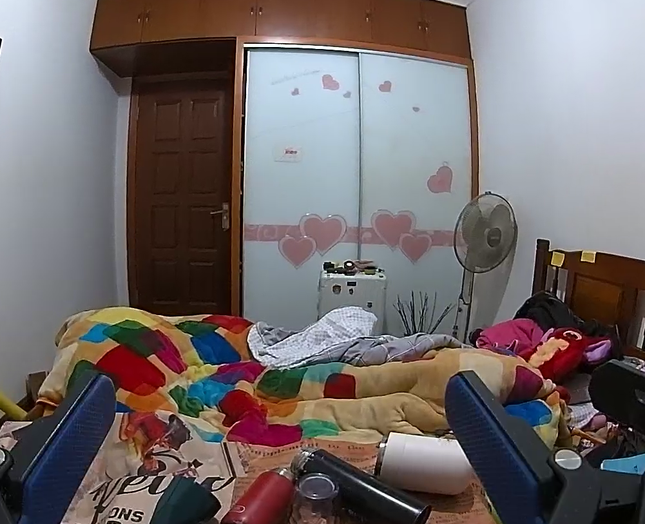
more distant: the patchwork quilt near (280, 382) or the dark green cup near (183, 511) ... The patchwork quilt
lens-to-red flask near (258, 508) distance ... 40.8 cm
Distance (pixel (116, 362), the patchwork quilt near (280, 382)) ... 42.9 cm
estimated depth of the white flask near (425, 463) ... 48.7 cm
pixel (38, 207) distance to camera ... 164.1 cm
the black flask near (361, 492) observed depth ... 44.7 cm
distance camera to pixel (491, 165) ... 227.3 cm
distance between the dark green cup near (183, 511) and the white flask near (425, 463) ... 32.5 cm
